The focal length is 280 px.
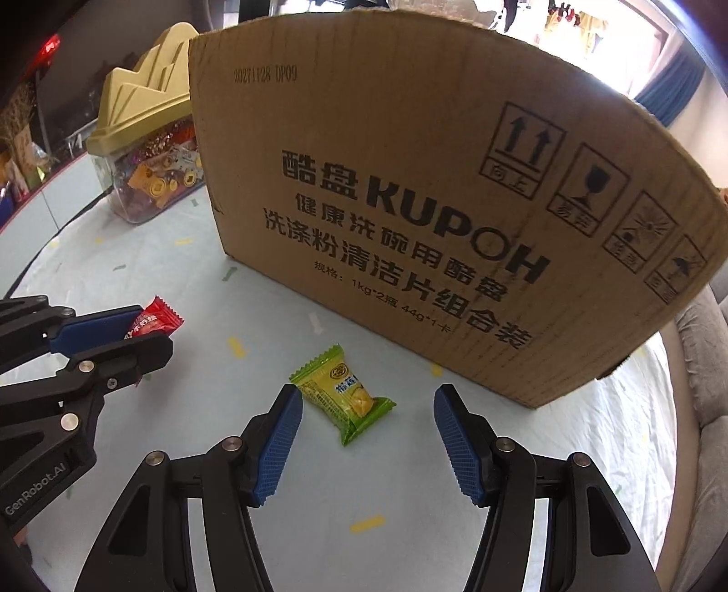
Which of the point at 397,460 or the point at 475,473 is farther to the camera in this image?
the point at 397,460

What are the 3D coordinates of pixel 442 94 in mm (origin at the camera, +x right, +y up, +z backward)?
(19, 56, -54)

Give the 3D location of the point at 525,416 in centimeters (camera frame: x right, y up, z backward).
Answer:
(9.3, -6.1, -13.9)

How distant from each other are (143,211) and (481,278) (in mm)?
282

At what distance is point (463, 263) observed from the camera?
0.305ft

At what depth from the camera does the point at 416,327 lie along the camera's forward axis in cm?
13.4

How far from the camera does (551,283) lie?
0.079 meters

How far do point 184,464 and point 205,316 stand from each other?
0.105 meters

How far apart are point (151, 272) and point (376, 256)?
0.173 meters

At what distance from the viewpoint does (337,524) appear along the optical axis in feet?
0.322

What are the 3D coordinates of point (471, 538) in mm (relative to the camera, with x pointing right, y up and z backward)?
(50, -109, -97)

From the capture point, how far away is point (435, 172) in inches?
2.88

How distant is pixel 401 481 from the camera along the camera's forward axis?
0.114 meters

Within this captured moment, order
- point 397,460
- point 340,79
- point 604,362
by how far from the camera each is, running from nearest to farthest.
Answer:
1. point 340,79
2. point 604,362
3. point 397,460

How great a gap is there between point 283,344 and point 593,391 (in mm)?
218

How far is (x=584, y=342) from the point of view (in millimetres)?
86

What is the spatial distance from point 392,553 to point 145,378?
0.519 ft

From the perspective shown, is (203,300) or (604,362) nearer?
(604,362)

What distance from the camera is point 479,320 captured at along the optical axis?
0.360 ft

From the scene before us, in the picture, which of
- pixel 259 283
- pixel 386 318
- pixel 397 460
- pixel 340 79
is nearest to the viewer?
pixel 340 79

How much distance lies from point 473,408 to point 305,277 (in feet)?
0.383

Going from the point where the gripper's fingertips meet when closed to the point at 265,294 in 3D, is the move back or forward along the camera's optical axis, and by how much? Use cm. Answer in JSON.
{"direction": "forward", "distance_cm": 3.7}

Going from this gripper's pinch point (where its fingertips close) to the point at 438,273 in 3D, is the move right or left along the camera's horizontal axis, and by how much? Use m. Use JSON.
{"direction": "right", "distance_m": 0.025}

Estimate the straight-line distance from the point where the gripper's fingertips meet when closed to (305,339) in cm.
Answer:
4.8

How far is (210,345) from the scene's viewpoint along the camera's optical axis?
140mm

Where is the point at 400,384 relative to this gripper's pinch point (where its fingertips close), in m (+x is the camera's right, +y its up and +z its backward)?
(0.016, 0.000, -0.014)

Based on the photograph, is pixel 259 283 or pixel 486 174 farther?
pixel 259 283
